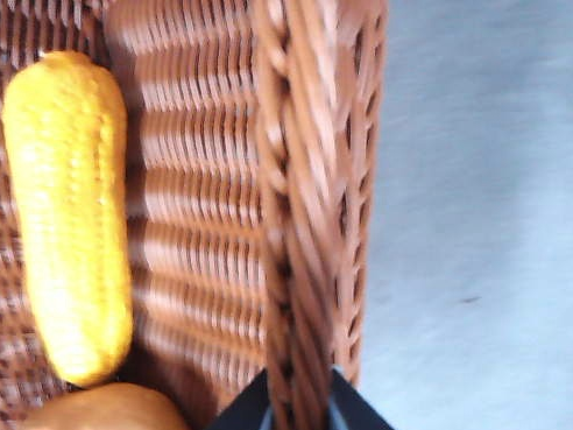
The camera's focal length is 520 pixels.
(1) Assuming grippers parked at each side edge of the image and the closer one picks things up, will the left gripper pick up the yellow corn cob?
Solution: Yes
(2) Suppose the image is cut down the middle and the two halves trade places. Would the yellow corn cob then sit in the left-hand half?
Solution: No
